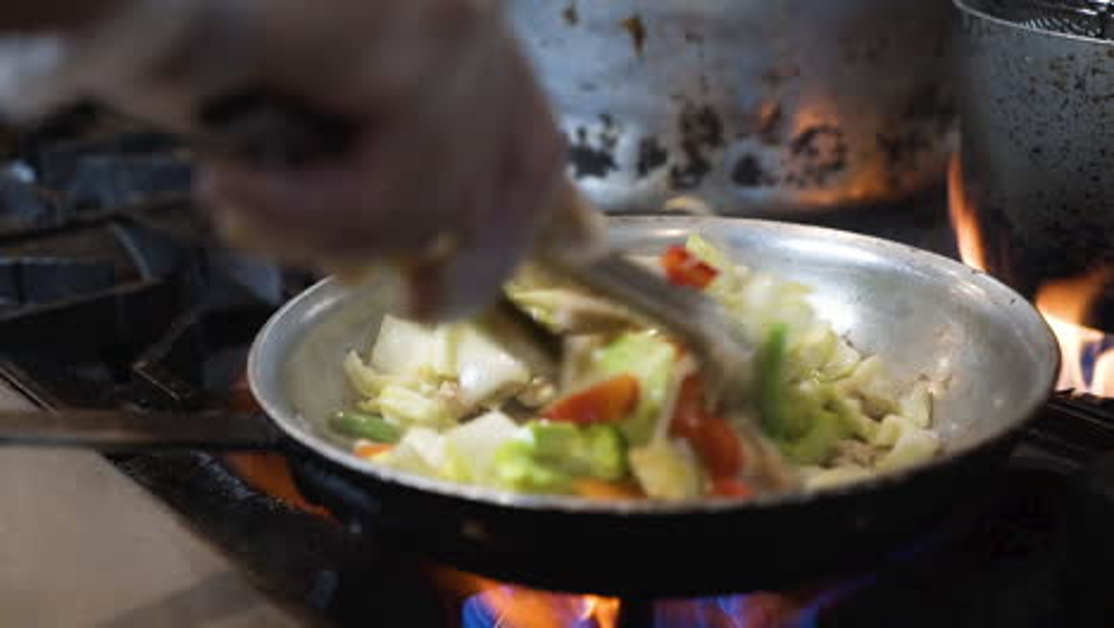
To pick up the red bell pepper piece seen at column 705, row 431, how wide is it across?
approx. 16 millimetres
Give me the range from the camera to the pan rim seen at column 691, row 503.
approx. 603 millimetres
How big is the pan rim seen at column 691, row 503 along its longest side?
approx. 262 millimetres
